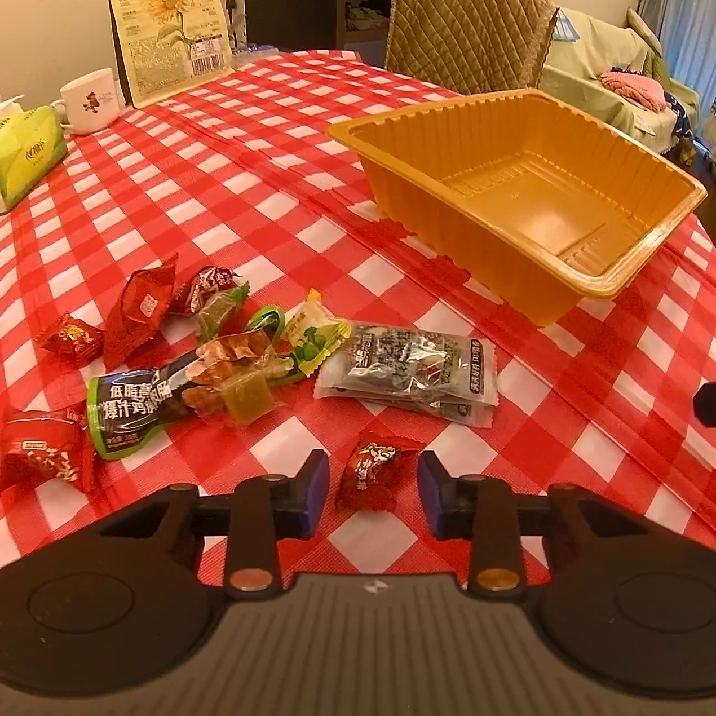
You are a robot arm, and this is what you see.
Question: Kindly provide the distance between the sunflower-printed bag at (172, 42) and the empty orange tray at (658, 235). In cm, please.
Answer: about 70.5 centimeters

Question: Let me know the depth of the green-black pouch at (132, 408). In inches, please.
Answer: about 7.0 inches

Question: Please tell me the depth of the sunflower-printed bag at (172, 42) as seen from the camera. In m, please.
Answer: about 0.470 meters

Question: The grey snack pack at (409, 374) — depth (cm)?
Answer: about 19.3 centimeters

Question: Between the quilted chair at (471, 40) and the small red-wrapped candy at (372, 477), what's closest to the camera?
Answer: the small red-wrapped candy

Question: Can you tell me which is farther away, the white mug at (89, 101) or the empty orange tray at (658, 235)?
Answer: the white mug

